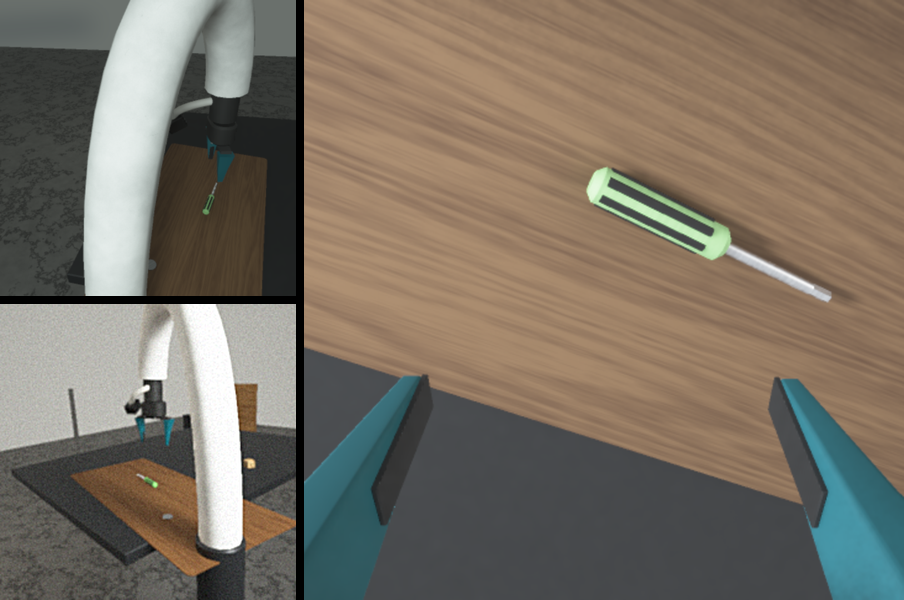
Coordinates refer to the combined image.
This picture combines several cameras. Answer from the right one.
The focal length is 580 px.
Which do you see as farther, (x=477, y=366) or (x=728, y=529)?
(x=728, y=529)

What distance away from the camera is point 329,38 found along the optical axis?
207mm

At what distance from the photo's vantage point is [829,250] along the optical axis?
0.251m

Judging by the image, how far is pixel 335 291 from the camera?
0.839ft

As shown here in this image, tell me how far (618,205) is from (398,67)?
0.095 m

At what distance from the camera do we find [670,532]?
340mm

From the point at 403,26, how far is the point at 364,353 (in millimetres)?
146

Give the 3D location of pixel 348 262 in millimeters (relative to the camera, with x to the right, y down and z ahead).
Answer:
(-110, -16, 249)

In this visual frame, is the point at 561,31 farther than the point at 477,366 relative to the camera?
No

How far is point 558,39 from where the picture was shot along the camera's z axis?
20.8 cm

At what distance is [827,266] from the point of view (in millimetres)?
254

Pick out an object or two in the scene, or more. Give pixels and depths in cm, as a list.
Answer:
- screwdriver [680,224]: 22.7 cm

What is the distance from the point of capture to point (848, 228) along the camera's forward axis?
246mm

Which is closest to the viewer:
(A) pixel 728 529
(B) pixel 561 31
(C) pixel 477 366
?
(B) pixel 561 31

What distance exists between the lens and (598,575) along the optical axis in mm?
358

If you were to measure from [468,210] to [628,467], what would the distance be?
0.537 feet

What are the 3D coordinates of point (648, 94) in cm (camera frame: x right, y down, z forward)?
(1.7, -7.8, 21.8)

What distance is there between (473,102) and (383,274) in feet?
0.283
